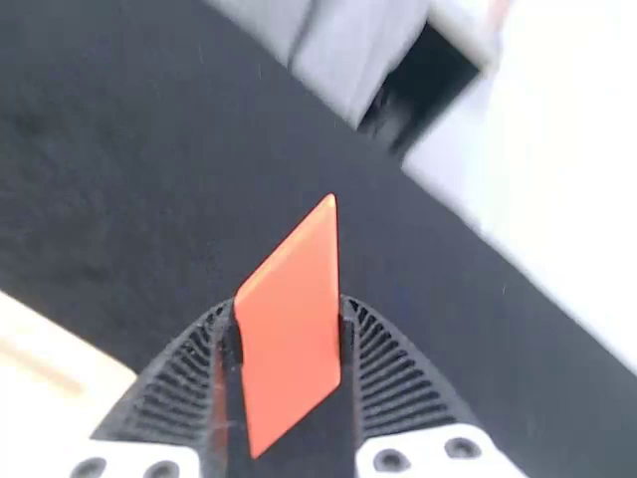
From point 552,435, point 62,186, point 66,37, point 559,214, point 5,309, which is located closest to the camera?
point 5,309

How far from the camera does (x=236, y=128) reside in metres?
0.231

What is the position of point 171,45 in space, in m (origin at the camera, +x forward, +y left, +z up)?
(0.237, 0.083, 0.102)

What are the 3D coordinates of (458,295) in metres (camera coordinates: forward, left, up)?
(0.272, -0.078, -0.034)

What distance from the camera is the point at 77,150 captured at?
0.550ft

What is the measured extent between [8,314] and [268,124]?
0.162 m

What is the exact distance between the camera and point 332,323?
4.95 inches

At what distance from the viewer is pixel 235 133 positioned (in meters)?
0.228

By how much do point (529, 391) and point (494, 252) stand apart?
4.32 inches

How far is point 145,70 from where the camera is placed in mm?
215

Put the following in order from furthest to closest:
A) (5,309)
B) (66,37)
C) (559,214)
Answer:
1. (559,214)
2. (66,37)
3. (5,309)

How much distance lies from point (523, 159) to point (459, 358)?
75.3 cm

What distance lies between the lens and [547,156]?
33.57 inches

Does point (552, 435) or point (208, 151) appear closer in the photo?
point (208, 151)

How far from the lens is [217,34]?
26.9 centimetres

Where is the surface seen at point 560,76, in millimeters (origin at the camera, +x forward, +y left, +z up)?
(865, -444, 313)

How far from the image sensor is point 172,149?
7.73 inches

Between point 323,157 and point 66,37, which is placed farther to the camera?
point 323,157

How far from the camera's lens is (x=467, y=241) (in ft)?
1.053

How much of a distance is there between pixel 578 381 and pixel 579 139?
0.650 m

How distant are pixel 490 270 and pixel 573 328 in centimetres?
9.7

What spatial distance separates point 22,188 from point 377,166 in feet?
0.674
